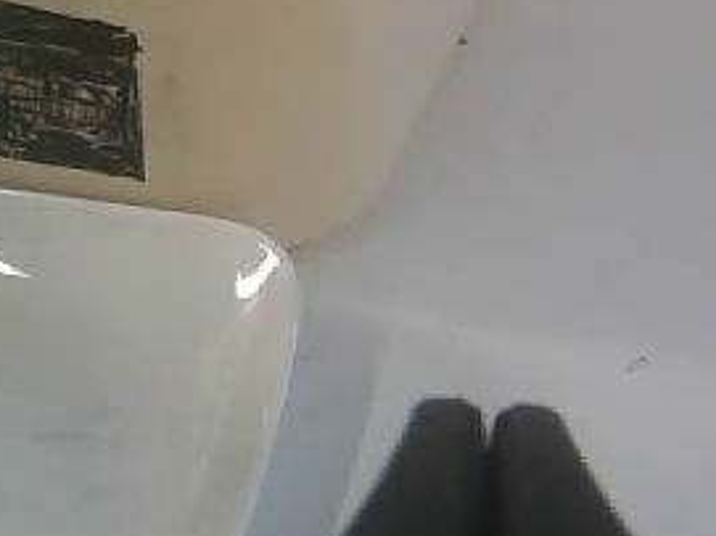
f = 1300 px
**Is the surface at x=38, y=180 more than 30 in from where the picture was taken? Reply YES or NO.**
NO.

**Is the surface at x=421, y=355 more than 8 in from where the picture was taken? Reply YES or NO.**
YES.

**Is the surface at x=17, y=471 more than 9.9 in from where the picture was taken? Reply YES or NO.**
YES.

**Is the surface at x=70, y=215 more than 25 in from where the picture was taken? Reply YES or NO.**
NO.

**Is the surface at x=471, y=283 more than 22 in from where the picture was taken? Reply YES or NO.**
NO.

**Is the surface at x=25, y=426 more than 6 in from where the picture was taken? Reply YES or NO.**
YES.

